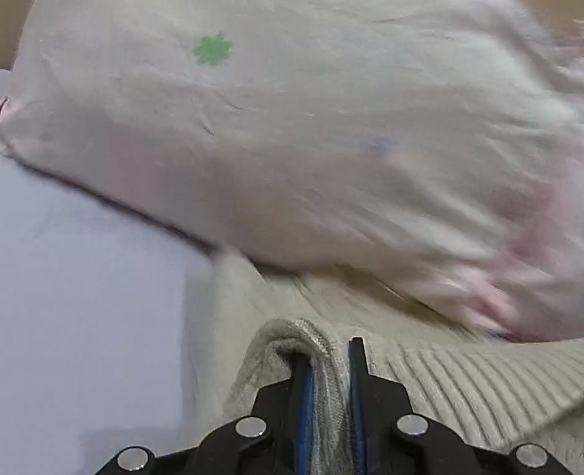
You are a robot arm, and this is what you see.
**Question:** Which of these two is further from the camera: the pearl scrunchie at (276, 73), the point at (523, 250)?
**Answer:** Not found

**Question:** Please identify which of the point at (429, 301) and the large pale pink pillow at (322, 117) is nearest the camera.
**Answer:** The large pale pink pillow at (322, 117)

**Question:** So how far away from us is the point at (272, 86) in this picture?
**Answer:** 22.1 cm

